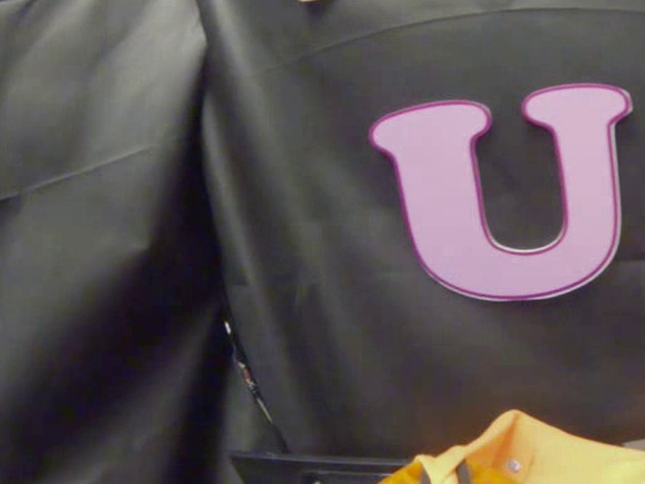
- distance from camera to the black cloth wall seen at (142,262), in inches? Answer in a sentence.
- Measured from the camera, the black cloth wall seen at (142,262) is 18.7 inches away.
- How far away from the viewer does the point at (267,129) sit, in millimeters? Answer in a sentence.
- The point at (267,129) has a depth from the camera of 540 millimeters.
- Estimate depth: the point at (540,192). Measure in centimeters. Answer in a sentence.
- In this image, the depth of the point at (540,192) is roughly 42.3 centimeters.
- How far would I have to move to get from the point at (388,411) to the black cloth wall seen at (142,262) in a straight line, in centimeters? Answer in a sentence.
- The distance of the point at (388,411) from the black cloth wall seen at (142,262) is about 42.3 centimeters.
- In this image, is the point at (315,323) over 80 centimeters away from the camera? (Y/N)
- N
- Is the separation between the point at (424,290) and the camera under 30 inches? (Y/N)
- Y
